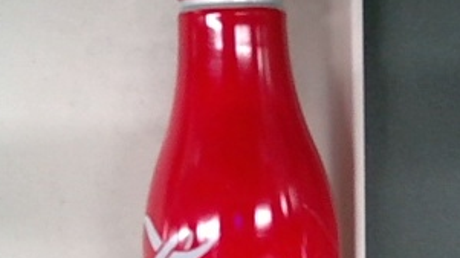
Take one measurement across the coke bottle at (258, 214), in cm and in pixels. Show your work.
True size ≈ 5.1 cm
Opposite edges: (146, 218), (335, 212)
Apparent size = sqrt((335 - 146)^2 + (218 - 212)^2) = 189 px
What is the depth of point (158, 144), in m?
0.185
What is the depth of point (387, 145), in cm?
18.4
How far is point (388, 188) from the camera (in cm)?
18.6
